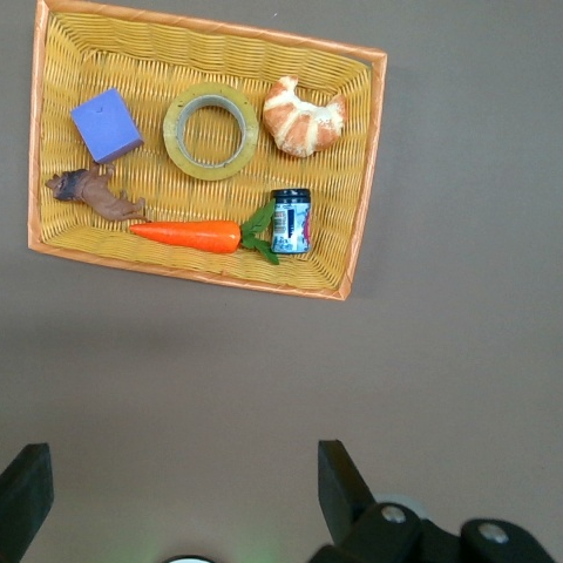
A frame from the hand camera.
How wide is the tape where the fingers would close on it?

11.2 cm.

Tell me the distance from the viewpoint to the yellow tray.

54.9 cm.

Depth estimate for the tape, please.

52.5 cm.

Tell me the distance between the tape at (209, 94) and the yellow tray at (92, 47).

16.1 cm.

